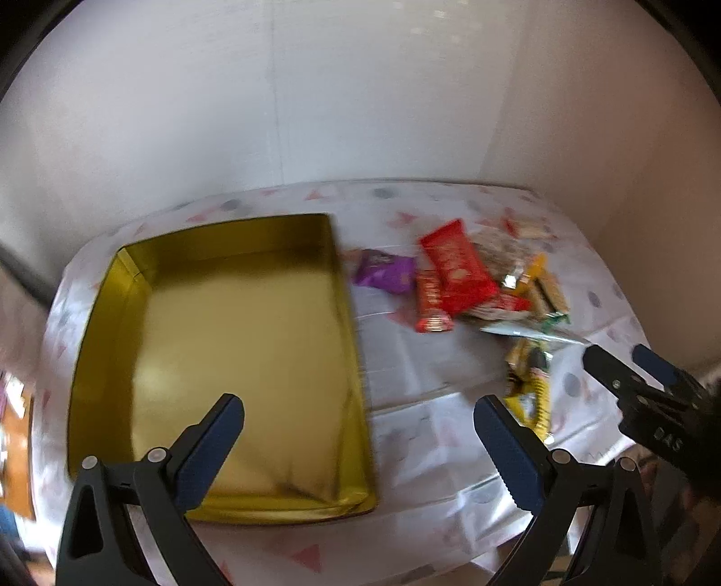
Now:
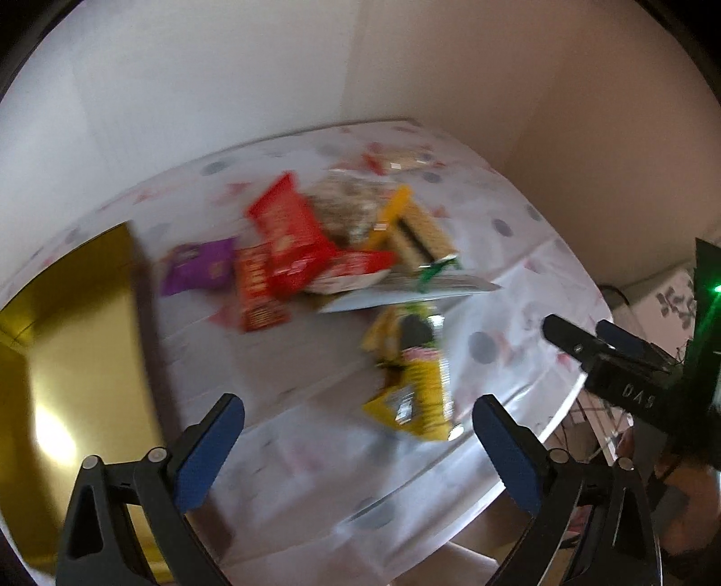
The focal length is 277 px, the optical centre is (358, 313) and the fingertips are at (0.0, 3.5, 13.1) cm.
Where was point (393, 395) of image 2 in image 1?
[521, 397]
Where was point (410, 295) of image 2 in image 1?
[537, 333]
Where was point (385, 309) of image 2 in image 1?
[522, 338]
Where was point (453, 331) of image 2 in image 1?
[556, 368]
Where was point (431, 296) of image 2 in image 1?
[549, 338]
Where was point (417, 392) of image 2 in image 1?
[537, 397]
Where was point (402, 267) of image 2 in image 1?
[535, 312]
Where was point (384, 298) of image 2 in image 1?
[520, 331]
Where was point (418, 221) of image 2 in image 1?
[546, 281]
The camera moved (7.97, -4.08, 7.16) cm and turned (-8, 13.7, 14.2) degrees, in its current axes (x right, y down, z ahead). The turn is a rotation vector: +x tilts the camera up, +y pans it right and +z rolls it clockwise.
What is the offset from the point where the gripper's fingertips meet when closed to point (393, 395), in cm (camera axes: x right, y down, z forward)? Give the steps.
In image 1: (521, 397)
Lens distortion: too large to triangulate
Estimated depth ≈ 18.5 cm
Right of the camera ≈ 2.4 cm
Down from the camera ≈ 5.7 cm
Offset = (right, down, depth) − fingertips = (2.4, 5.7, 18.5) − (0.0, 3.5, 13.1) = (2.4, 2.2, 5.4) cm
Between the fingers? no
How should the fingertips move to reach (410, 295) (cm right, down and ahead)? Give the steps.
In image 1: (537, 333)
Lens distortion: too large to triangulate
Estimated depth ≈ 21.9 cm
Right of the camera = (x − centre x) × depth ÷ focal length = (410 − 358) × 21.9 ÷ 277 = 4.1 cm
Down from the camera = (y − centre y) × depth ÷ focal length = (295 − 313) × 21.9 ÷ 277 = -1.4 cm
Offset = (right, down, depth) − fingertips = (4.1, -1.4, 21.9) − (0.0, 3.5, 13.1) = (4.1, -4.9, 8.8) cm
Between the fingers? no
